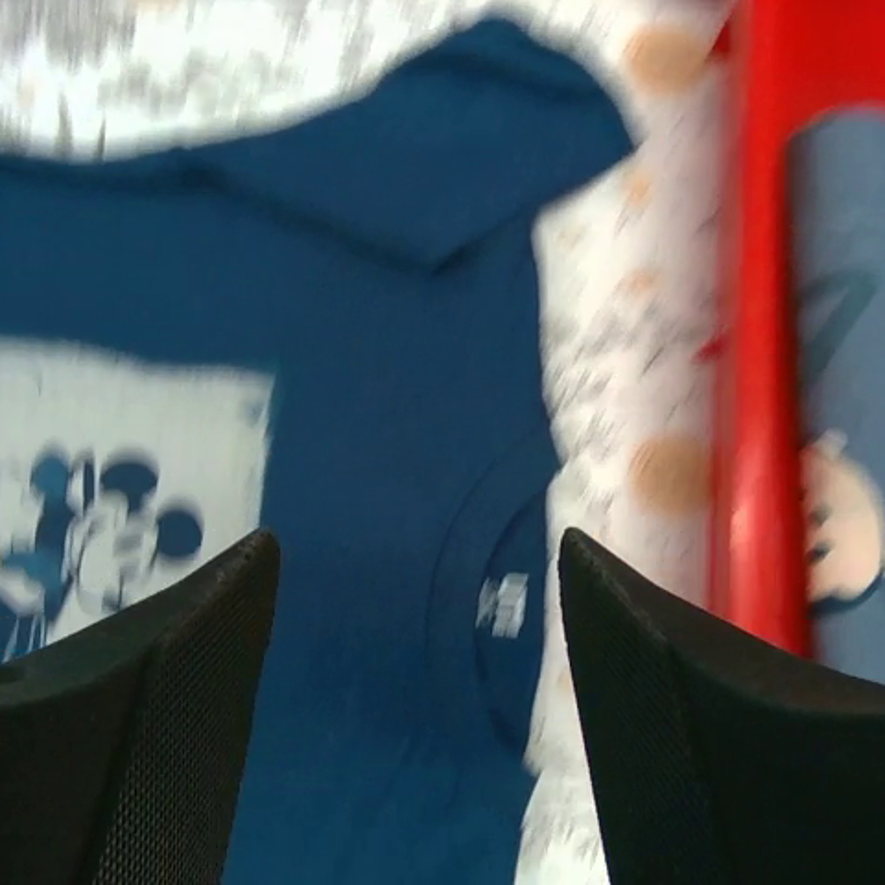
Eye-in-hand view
Does the part of the red tray at [810, 56] lie within pixel columns width / 2 to width?
yes
Pulling the red tray at [810, 56] to centre it in the picture: is the trailing edge its right or left side?
right
If this photo were placed immediately to the left of another photo, would the slate-blue t-shirt at [109, 367] be closer to the join than to this photo's outer edge?
no
